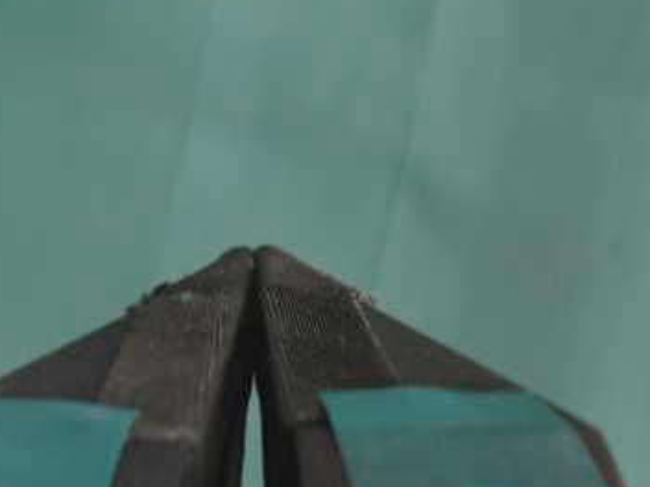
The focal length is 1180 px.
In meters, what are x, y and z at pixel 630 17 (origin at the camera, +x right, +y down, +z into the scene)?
(0.120, -0.089, 0.474)

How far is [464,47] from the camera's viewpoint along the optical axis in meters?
0.457

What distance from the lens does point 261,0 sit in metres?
0.439

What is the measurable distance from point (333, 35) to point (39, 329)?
15.4cm

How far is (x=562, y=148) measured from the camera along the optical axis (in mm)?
465

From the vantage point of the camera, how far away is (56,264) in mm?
416

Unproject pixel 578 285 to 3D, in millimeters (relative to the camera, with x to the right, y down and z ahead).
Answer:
(98, 16, 465)

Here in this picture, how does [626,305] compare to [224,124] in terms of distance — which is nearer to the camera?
[224,124]

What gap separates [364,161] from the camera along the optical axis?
0.445m

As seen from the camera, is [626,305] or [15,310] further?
[626,305]

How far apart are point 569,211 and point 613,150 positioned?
0.031 metres

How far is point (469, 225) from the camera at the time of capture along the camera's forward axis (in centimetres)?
45.4

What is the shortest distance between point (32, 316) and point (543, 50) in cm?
22.1

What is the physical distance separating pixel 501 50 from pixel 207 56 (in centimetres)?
11.5

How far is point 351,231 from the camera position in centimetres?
44.3

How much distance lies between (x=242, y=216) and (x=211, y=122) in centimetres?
3.7

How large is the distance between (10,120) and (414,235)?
0.156m

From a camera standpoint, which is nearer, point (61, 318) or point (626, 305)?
point (61, 318)

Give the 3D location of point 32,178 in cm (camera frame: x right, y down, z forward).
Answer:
(-10.5, -2.4, 41.6)

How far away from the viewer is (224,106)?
0.433 metres

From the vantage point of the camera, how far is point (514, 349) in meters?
0.151
